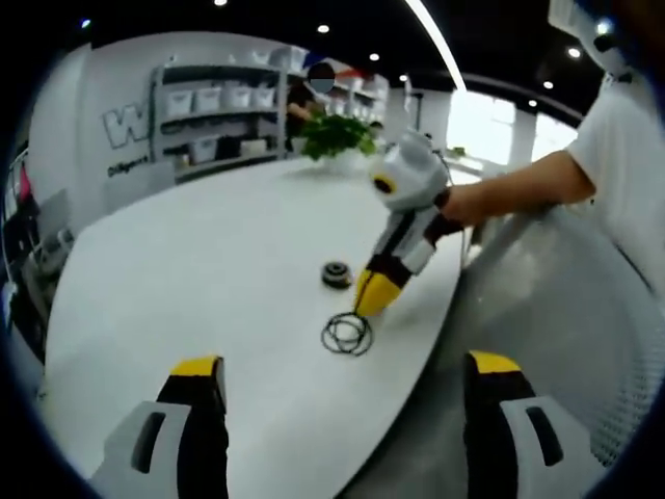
In terms of distance to the camera, which is greater: point (280, 377) or point (396, 125)? Answer: Point (396, 125).
what is distance between point (280, 377) and point (228, 167)
I need it in feet. Answer: 9.2 feet.
What is the distance between the camera and point (281, 343)? I need it in feet. Answer: 0.7 feet.
